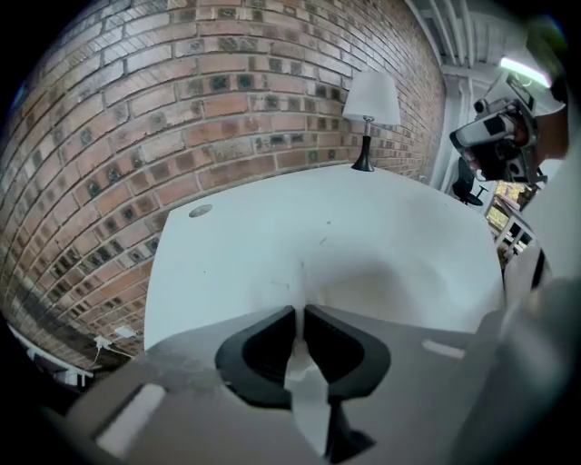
<question>Need depth of the surface at (234, 232) from the camera.
A) 21 centimetres B) 5 centimetres C) 2 centimetres D) 10 centimetres</question>
<answer>A)</answer>
<question>From where this photo was taken, how far away is the surface at (249, 300)?
A) 32 centimetres B) 12 centimetres C) 50 centimetres D) 20 centimetres</question>
<answer>B)</answer>
<question>Checking: how far is the surface at (243, 303) from my camera right now?
A) 18 centimetres B) 27 centimetres C) 8 centimetres D) 12 centimetres</question>
<answer>D)</answer>
<question>What is the true 3D distance from the surface at (335, 236) to the surface at (407, 260)?
A) 16 centimetres B) 27 centimetres C) 6 centimetres D) 10 centimetres</question>
<answer>D)</answer>
<question>Distance, the surface at (243, 303) to the surface at (234, 232)?
A) 12 centimetres B) 6 centimetres</question>
<answer>A)</answer>
<question>Distance of the surface at (249, 300) relative to the surface at (220, 175)?
A) 19 centimetres B) 36 centimetres</question>
<answer>B)</answer>
<question>What distance is the surface at (220, 175) from the camera at?
A) 8 centimetres B) 16 centimetres C) 72 centimetres D) 34 centimetres</question>
<answer>D)</answer>
